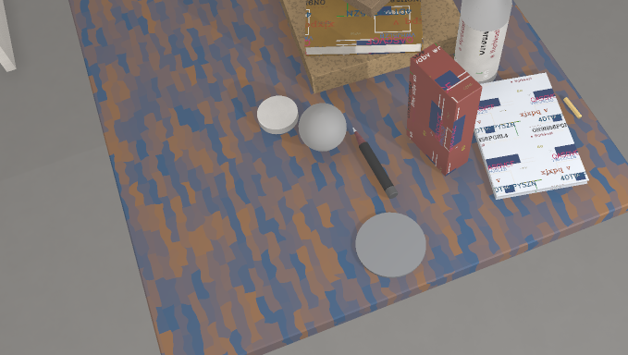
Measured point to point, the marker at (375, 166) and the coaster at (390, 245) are 11.4 cm apart.
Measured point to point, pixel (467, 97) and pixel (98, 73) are 59.1 cm apart.
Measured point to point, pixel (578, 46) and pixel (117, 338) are 158.7 cm apart.
